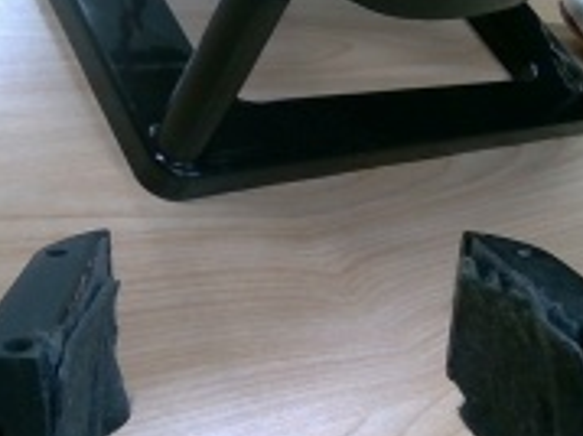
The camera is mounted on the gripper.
camera range to pixel 86,1: 9.6 in
distance from camera to pixel 128,300: 7.7 in
distant one of pixel 398,424, pixel 415,287: pixel 415,287
foreground pick, pixel 76,14 vs pixel 223,388: pixel 223,388
depth of pixel 379,304: 9.5 in
point-to-point distance pixel 223,388–pixel 415,287: 3.5 in
real distance pixel 379,304 to pixel 398,424: 1.7 in
